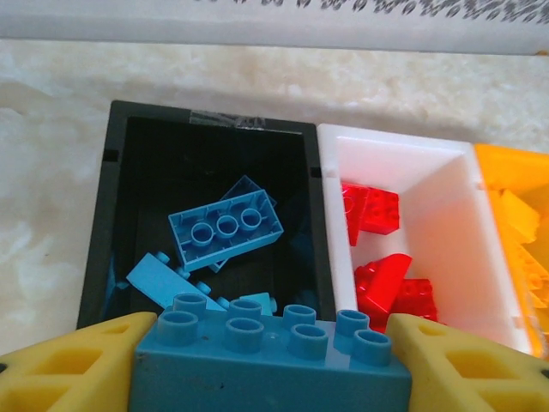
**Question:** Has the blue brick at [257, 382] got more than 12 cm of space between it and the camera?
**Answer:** no

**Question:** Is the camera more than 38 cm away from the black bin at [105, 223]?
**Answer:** no

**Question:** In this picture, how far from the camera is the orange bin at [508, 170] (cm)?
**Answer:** 26.6 cm

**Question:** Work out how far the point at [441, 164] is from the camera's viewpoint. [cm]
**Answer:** 24.9 cm

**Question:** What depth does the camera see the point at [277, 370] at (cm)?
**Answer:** 6.7 cm

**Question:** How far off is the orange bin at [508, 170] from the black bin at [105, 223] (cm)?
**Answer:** 29.2 cm

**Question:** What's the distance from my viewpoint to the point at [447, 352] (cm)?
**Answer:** 7.0 cm

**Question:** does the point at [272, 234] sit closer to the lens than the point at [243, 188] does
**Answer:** yes

